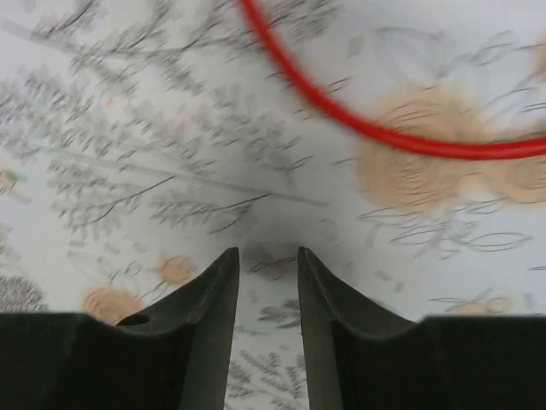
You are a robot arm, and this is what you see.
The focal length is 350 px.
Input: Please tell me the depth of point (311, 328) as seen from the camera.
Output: 96 millimeters
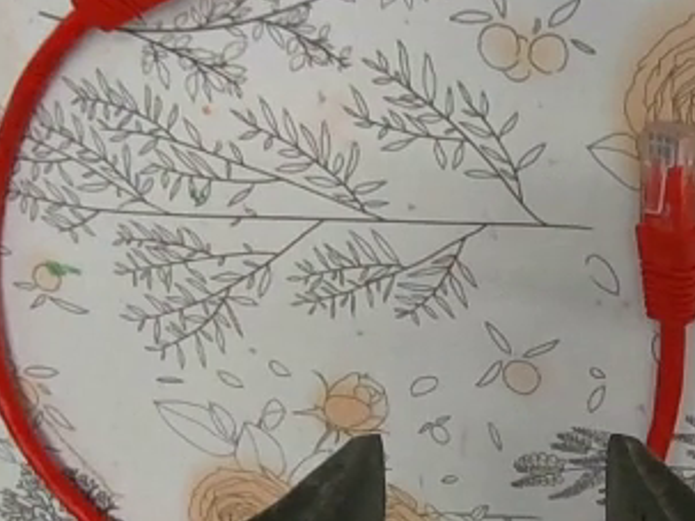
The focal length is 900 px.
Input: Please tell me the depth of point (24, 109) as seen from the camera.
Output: 242 millimeters
